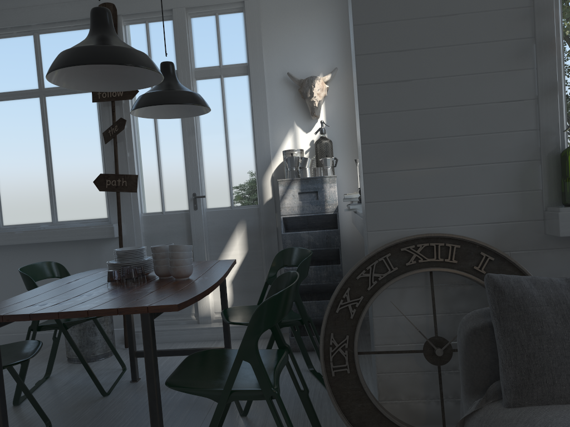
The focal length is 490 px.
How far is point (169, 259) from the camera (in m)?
2.975
